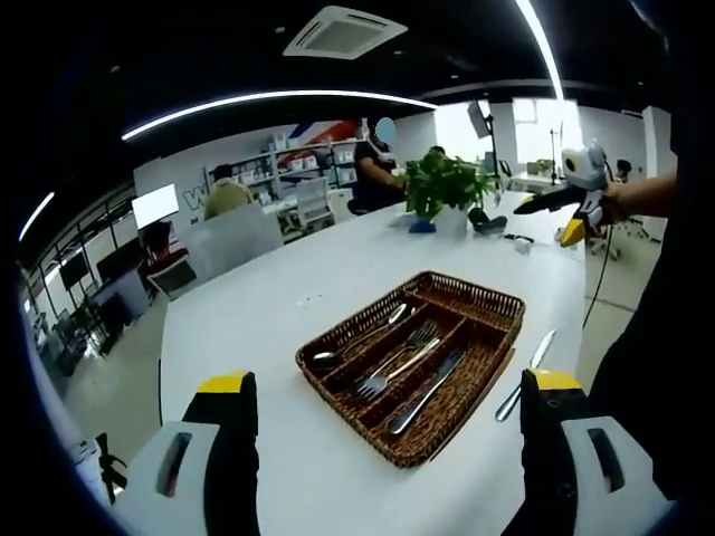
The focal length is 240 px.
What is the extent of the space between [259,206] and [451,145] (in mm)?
5290

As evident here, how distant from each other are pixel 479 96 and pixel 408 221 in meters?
5.219

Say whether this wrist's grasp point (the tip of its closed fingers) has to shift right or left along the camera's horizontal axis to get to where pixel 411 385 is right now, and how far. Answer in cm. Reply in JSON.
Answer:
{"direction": "right", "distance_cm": 5.0}

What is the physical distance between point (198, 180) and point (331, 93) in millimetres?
3100

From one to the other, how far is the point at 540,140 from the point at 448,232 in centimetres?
498.8

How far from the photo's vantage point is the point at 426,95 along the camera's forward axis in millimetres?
4148

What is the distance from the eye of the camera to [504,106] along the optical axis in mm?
3825

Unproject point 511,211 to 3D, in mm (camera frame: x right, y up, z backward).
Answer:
(728, 350, -1122)

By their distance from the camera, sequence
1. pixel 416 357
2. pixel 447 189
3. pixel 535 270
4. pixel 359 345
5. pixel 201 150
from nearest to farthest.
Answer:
pixel 416 357 < pixel 359 345 < pixel 535 270 < pixel 447 189 < pixel 201 150

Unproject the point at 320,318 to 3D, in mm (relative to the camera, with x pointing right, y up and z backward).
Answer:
(-134, -100, -523)

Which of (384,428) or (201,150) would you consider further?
(201,150)

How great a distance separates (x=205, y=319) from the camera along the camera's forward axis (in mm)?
567

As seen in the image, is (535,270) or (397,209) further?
(397,209)

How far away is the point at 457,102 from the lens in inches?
168.89

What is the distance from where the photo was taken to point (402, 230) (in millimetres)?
1030

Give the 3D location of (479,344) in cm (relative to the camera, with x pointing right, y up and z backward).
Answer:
(17.5, -12.0, -37.1)

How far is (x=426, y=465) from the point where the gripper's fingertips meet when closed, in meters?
0.208

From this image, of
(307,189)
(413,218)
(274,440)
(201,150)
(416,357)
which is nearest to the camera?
(274,440)

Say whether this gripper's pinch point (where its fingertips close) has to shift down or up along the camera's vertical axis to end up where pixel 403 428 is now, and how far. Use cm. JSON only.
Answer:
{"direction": "down", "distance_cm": 14.7}

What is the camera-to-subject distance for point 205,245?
0.895 m

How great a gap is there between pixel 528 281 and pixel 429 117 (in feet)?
19.862

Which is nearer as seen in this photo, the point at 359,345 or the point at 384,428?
the point at 384,428

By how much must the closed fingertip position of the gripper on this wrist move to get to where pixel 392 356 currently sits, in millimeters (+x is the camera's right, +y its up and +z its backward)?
(26, -88, -260)

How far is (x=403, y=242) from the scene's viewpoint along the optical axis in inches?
34.82

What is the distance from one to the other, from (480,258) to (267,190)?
5012 mm

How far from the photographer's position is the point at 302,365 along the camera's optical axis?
0.332 meters

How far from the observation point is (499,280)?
54.9 centimetres
